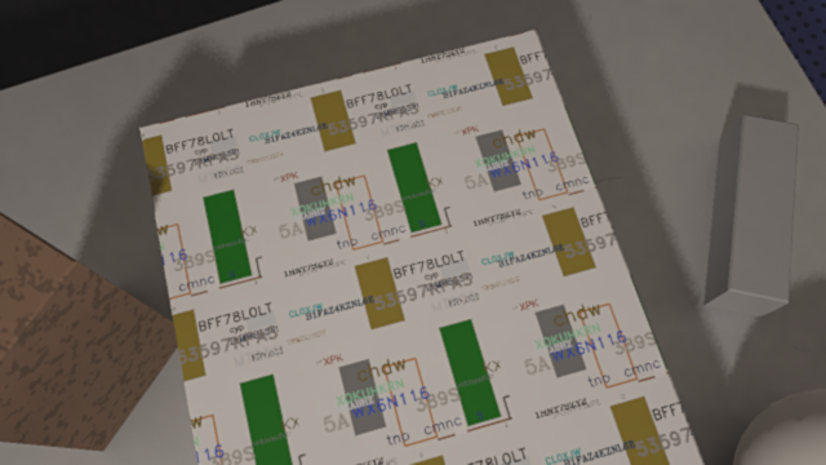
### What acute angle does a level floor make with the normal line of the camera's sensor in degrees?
71°

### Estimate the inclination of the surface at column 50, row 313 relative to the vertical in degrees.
0°

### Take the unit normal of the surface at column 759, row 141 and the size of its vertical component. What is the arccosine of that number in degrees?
0°

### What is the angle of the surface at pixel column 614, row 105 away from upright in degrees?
90°

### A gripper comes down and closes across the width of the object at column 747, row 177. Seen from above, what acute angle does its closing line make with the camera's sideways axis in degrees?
15°

